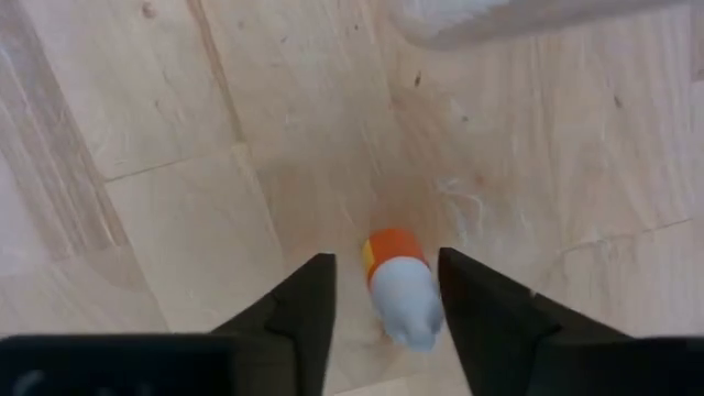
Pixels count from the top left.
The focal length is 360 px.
Which sits further from the lens, the tiny food coloring bottle at pixel (402, 292) or the spot at pixel (334, 201)? The spot at pixel (334, 201).
Please give distance of the spot at pixel (375, 356) from the tiny food coloring bottle at pixel (402, 292). 5.6 centimetres.
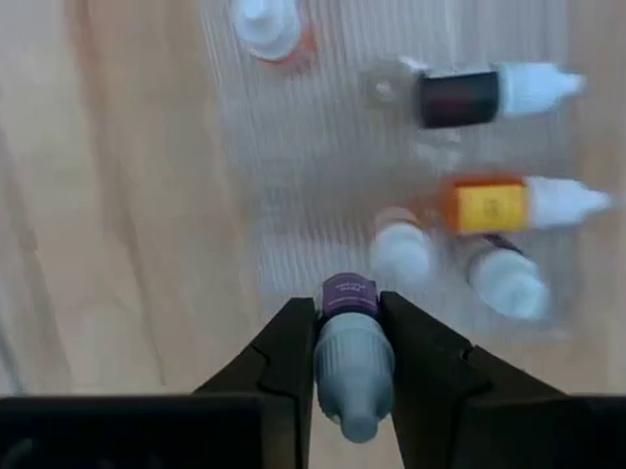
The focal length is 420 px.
Which sits further from the lens, the purple-labelled food coloring bottle at pixel (350, 341) or the spot at pixel (441, 30)? The spot at pixel (441, 30).
Please give distance of the spot at pixel (307, 52) from the purple-labelled food coloring bottle at pixel (350, 341). 10.7 centimetres.
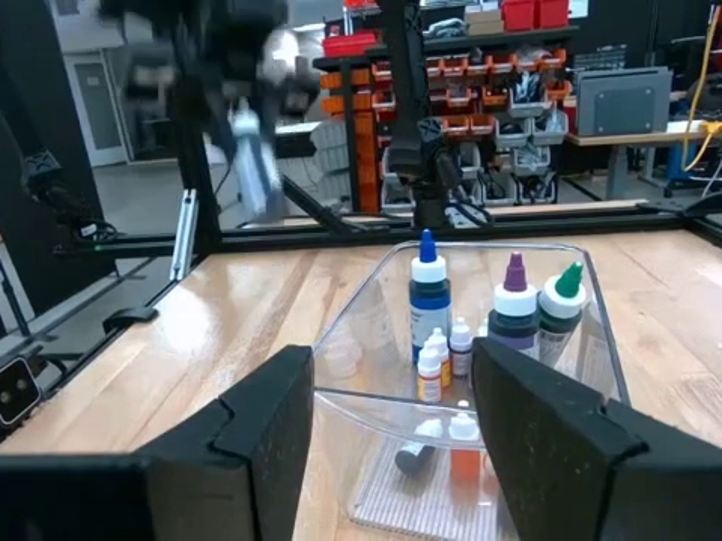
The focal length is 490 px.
Which sits further from the lens, the spot at pixel (39, 47) or the spot at pixel (575, 145)? The spot at pixel (39, 47).
Please give distance of the spot at pixel (66, 292) from the spot at pixel (63, 301). 5.6 centimetres.
